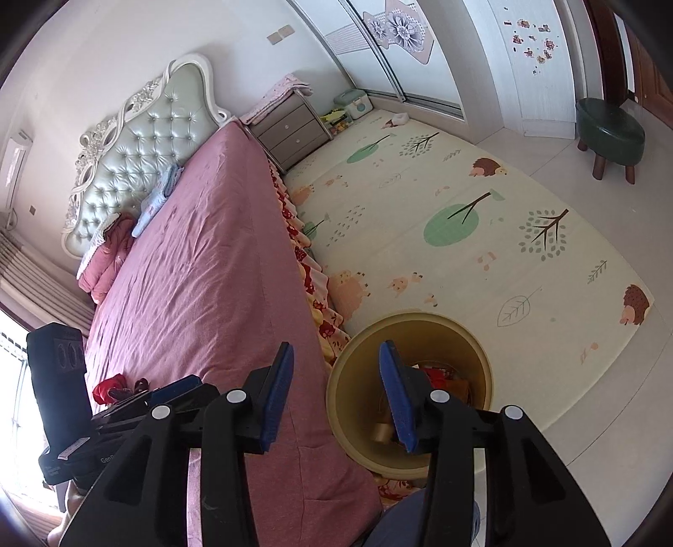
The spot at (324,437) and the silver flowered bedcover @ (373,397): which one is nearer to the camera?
Not in frame.
